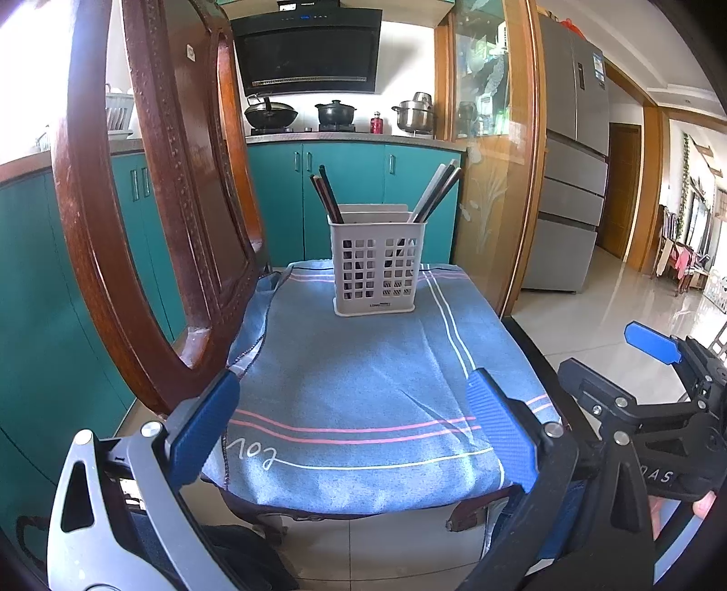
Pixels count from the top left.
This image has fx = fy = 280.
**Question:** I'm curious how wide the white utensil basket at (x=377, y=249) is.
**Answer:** 13.4 cm

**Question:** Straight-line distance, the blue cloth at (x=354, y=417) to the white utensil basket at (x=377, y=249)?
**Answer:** 23.6 cm

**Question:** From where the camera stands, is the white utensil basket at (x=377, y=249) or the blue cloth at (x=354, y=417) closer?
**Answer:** the blue cloth

